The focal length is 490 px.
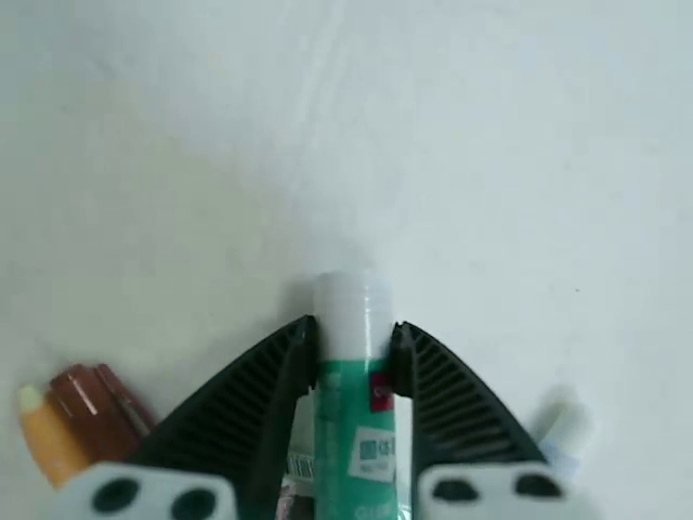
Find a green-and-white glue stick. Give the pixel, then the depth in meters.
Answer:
[352, 373], 0.122 meters

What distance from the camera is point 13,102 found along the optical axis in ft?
0.39

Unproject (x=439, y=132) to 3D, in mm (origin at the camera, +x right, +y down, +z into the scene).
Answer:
(23, -37, 140)

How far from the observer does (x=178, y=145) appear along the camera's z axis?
0.418 feet

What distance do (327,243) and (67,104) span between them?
7.4 cm

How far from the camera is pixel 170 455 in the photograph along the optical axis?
0.277ft

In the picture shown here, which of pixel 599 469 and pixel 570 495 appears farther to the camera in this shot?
pixel 599 469

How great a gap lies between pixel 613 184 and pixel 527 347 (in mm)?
57

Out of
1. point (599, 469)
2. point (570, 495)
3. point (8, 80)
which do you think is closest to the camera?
point (570, 495)

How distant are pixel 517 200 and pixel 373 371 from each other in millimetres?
68

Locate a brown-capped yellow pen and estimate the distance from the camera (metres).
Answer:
(65, 424), 0.129 metres

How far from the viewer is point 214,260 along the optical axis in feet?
0.43

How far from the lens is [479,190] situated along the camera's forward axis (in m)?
0.14

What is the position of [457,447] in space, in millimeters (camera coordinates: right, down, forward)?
(18, 34, 88)

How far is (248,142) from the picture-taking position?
0.429 feet

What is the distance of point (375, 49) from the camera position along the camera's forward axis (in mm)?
134

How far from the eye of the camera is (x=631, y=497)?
0.17 m

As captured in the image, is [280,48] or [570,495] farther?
[280,48]

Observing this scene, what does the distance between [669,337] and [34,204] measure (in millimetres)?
193

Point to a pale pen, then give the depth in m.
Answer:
(562, 424), 0.159 m
